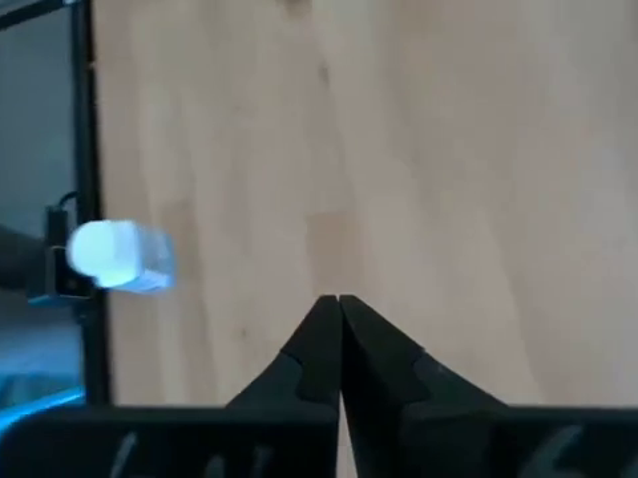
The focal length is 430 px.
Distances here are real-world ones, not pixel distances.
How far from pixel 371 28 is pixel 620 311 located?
0.975 feet

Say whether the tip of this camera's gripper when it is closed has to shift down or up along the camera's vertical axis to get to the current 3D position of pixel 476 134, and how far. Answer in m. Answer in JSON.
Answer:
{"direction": "up", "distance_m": 0.100}

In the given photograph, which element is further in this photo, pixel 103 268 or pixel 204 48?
pixel 204 48

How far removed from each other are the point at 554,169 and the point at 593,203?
3.6cm

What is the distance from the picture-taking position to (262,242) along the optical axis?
0.362 metres

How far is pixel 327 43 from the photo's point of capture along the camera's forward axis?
38.7 cm

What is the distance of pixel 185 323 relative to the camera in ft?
1.188

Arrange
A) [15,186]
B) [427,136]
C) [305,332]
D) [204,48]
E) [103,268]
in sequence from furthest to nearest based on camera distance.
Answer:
[15,186], [204,48], [427,136], [103,268], [305,332]

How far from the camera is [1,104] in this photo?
1.431 meters

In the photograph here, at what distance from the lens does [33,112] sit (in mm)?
1390

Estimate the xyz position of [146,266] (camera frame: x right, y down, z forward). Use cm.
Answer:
(-13.3, 2.1, 32.5)

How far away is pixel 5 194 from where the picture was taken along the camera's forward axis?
134.3 centimetres

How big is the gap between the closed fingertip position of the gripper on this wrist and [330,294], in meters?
0.234

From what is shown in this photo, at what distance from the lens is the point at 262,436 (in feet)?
0.111

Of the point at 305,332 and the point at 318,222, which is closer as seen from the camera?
the point at 305,332

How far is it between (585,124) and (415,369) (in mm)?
337

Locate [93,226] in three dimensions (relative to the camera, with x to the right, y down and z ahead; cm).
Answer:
(-16.3, -0.9, 30.3)

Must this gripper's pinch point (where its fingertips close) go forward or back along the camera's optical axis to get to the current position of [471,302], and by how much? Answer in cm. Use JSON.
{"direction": "forward", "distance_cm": 21.0}

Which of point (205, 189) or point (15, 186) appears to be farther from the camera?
point (15, 186)

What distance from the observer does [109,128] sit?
422mm

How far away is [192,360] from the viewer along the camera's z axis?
0.354 meters

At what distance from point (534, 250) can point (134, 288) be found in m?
0.306

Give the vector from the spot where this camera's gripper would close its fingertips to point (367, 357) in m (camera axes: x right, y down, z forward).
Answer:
(0.002, 0.004, -0.032)

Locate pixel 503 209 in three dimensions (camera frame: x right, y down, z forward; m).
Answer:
(0.138, -0.023, 0.327)

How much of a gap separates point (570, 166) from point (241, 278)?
0.885 ft

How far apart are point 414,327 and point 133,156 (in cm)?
30.3

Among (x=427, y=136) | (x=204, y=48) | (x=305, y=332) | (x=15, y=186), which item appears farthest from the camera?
(x=15, y=186)
